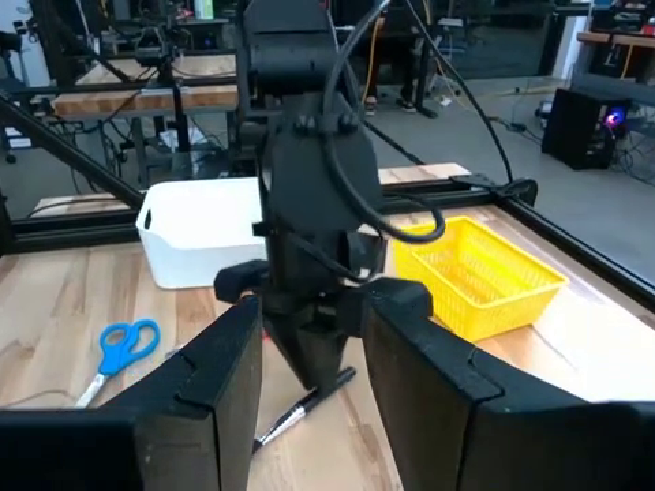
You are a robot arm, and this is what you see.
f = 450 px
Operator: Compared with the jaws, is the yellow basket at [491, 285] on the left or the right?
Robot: The yellow basket? right.
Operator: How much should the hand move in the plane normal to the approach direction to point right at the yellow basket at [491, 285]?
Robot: Shift 22.4cm to the right and 16.2cm down.
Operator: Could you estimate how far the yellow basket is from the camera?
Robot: 49.0cm.
